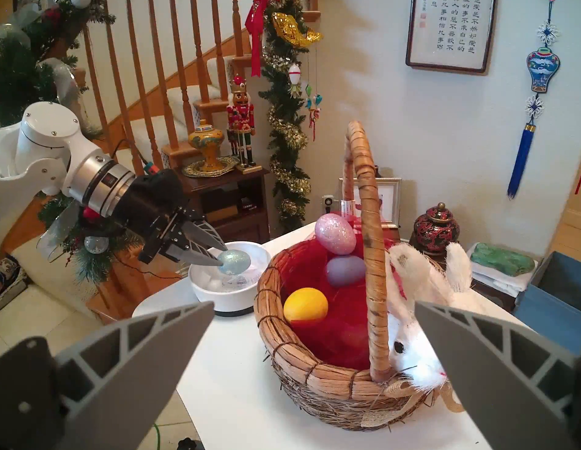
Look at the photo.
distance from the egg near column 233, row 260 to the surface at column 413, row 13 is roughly 135.2 cm
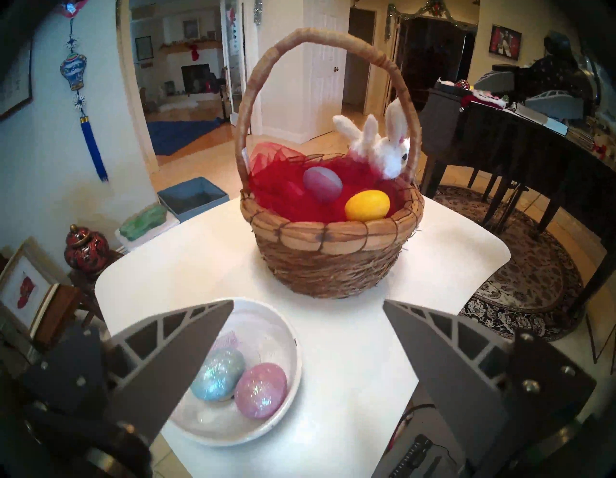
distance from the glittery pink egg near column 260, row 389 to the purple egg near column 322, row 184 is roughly 21.3 cm
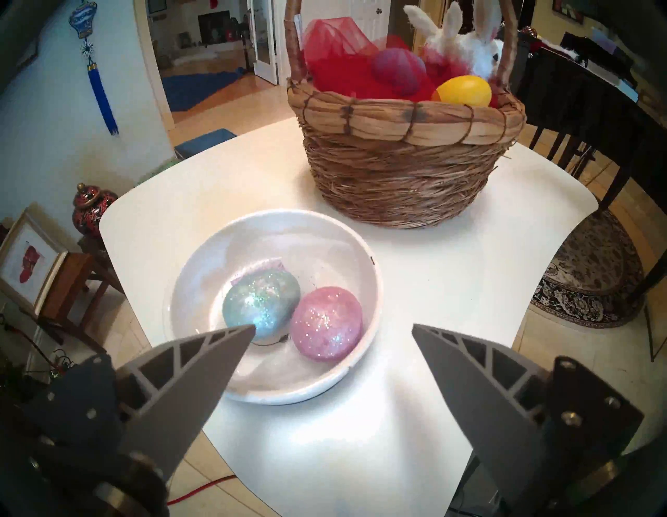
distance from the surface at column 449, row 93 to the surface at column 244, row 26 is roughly 472.2 cm
